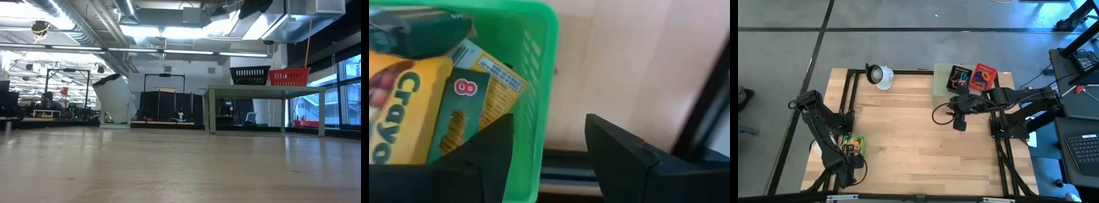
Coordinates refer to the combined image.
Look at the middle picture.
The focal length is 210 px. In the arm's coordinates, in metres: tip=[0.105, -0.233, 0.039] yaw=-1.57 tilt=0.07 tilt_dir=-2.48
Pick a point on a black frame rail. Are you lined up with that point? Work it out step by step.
Black frame rail: pixel (711, 98)
Spot straight below the gripper: (548, 123)
Error right in the picture ≈ 0.131 m
Error up in the picture ≈ -0.011 m, ignoring height (the point only appears above the landing spot because of the viewpoint)
Picture right, in the arm's axes = (cos(yaw), sin(yaw)) = (cos(-1.57), sin(-1.57)) = (0.001, -1.000)
Picture up, in the arm's axes = (-sin(yaw), cos(yaw)) = (1.000, 0.001)
Move = error right · picture right + error up · picture up = 0.131 · (0.001, -1.000) + (-0.011) · (1.000, 0.001) = (-0.011, -0.131) m
New position = tip + move = (0.105, -0.233) + (-0.011, -0.131) = (0.094, -0.364) m
Distance to move = √((-0.011)² + (-0.131)²) = 0.131 m
Lined up (within 0.02 m)? 0.131 ≥ 0.02, so no
